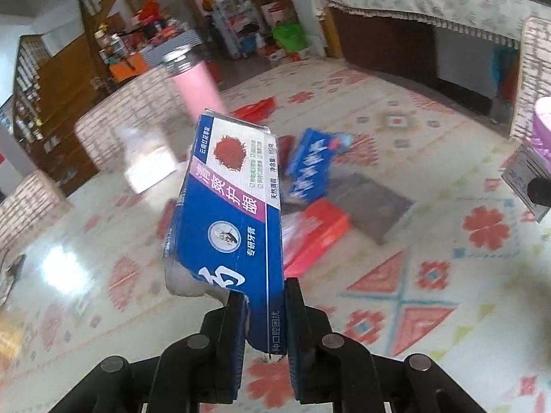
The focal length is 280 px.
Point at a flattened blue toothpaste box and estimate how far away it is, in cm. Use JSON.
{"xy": [238, 211], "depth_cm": 12.3}
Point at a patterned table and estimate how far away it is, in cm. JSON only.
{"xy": [428, 289], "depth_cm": 21.5}
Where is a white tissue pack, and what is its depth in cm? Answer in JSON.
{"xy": [146, 165], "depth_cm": 47.1}
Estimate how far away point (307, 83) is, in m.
0.567
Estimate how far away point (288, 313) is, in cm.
9.1
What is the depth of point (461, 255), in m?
0.220
